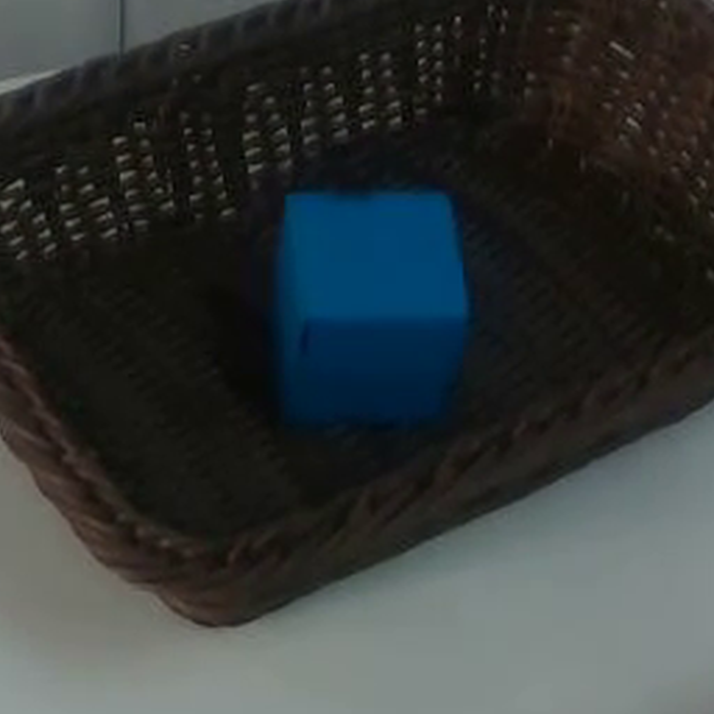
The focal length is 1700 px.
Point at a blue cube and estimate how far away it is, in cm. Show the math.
Location: (372, 288)
Edge pixels: (372, 193), (372, 422)
Apparent size = 422 − 193 = 229 px
Actual size ≈ 6.8 cm
Distance = focal length × actual size ÷ apparent size = 1700 × 6.8 ÷ 229 = 50.5 cm
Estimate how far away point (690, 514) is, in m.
0.543
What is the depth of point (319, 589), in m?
0.517
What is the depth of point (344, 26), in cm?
56.6
